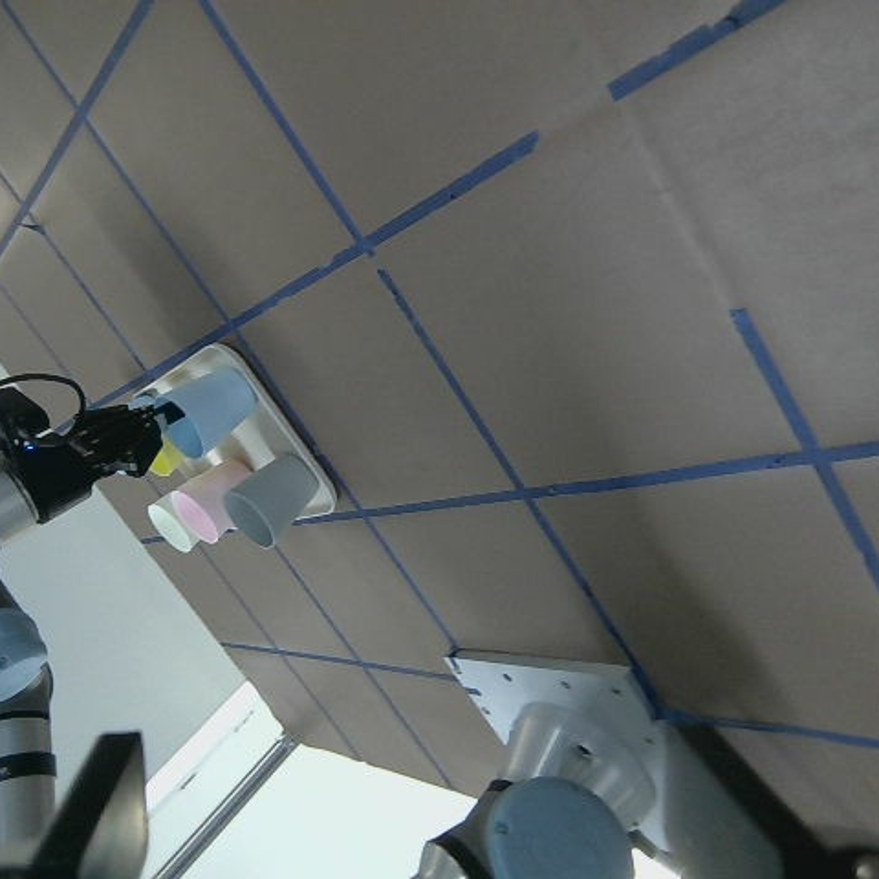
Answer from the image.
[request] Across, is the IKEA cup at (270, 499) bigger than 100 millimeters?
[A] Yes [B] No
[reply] [B] No
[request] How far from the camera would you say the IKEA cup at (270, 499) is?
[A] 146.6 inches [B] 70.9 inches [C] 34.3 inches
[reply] [C] 34.3 inches
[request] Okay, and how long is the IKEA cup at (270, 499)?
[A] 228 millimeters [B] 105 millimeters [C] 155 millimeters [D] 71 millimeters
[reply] [B] 105 millimeters
